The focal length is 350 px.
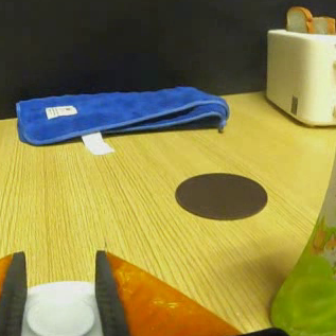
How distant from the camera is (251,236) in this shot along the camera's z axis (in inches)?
11.25

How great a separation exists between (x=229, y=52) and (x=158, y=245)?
18.81 inches

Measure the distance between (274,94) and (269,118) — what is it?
2.80 inches

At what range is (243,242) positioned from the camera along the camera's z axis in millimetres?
279

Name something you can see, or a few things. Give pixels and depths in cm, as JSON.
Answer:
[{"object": "white teacup lid", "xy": [60, 324], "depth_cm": 10.2}]

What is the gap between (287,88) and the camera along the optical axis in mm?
551

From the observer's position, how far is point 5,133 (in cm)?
51.8

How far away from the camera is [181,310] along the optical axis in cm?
11.0

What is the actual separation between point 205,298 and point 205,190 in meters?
0.160

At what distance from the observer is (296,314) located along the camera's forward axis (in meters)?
0.164

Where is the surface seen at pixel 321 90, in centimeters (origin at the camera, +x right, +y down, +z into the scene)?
(25.2, -12.2, 48.9)

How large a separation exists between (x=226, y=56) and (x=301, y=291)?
21.56 inches

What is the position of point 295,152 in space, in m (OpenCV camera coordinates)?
(0.176, -0.016, 0.441)

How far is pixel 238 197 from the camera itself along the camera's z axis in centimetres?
34.3

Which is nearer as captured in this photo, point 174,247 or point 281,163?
point 174,247

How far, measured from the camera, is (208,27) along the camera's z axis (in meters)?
0.568

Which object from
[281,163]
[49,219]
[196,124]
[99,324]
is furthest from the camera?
[196,124]
